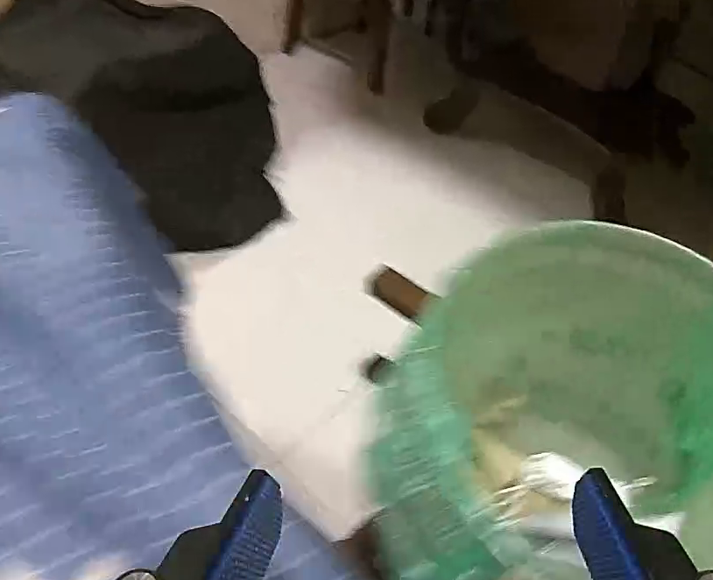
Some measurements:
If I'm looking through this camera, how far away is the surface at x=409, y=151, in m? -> It's 1.224m away.
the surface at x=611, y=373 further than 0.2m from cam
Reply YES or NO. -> YES
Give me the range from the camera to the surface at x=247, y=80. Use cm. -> Depth: 119.2cm.
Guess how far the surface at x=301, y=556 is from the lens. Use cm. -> Close to 15.5cm.
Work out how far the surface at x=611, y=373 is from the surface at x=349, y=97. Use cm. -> Close to 121.3cm.
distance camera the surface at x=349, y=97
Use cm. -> The surface at x=349, y=97 sits about 140.4cm away.
